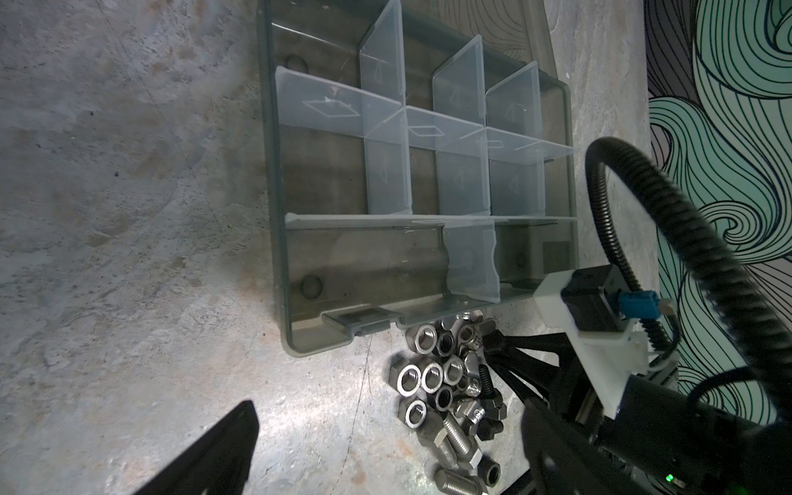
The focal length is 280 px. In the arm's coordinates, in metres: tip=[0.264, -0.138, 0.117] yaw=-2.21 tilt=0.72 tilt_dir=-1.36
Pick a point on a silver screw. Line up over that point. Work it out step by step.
Silver screw: at (449, 478)
Spot straight below the gripper: (304, 342)
Offset right in the picture ≈ 0.123 m
Offset up in the picture ≈ -0.123 m
Picture right, in the arm's axes = (cos(yaw), sin(yaw)) = (cos(-2.21), sin(-2.21)) = (-0.597, -0.803)
Picture up, in the arm's axes = (-sin(yaw), cos(yaw)) = (0.803, -0.597)
Move = offset right × picture right + offset up × picture up = 0.123 × (-0.597, -0.803) + (-0.123) × (0.803, -0.597) = (-0.172, -0.025) m
Goal = tip + move = (0.264, -0.138) + (-0.172, -0.025) = (0.092, -0.163) m
Length of the move = √((-0.172)² + (-0.025)²) = 0.174 m
Lined up before the move (within 0.02 m)? 0.174 ≥ 0.02, so no
